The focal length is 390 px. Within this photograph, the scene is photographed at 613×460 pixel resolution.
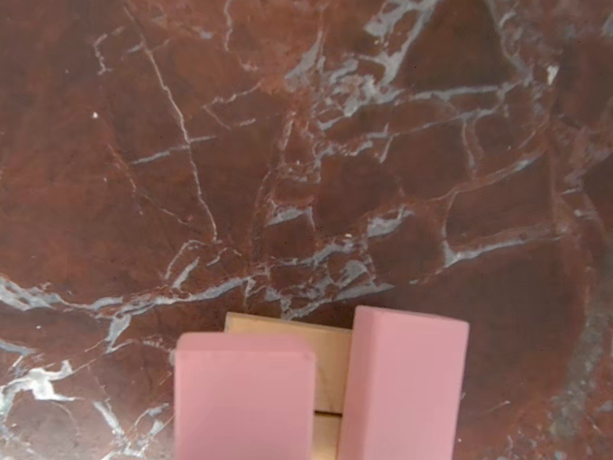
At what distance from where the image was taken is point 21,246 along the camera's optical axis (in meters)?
0.115

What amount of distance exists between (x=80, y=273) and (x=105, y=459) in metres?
0.061

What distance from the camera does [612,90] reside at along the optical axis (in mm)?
179

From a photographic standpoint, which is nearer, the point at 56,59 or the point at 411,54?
the point at 56,59

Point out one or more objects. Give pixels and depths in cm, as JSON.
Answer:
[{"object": "pink block", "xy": [243, 436], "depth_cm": 7.7}]

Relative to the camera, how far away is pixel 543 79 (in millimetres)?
171

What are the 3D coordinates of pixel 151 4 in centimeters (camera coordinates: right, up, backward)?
(-5.3, 7.0, -13.2)

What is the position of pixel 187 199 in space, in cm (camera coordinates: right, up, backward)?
(-4.1, 1.0, -13.1)

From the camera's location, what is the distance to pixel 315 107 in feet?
0.477

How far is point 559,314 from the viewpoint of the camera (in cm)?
16.8

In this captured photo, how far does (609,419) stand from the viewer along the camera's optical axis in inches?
6.76

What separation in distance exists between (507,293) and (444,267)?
1.09 inches

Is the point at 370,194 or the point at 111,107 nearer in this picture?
the point at 111,107

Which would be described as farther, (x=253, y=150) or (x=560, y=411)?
(x=560, y=411)

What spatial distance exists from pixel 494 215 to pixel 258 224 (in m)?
0.090

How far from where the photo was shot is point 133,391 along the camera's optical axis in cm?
12.1

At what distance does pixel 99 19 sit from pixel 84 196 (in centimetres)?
5.5

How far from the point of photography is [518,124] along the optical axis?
0.548ft
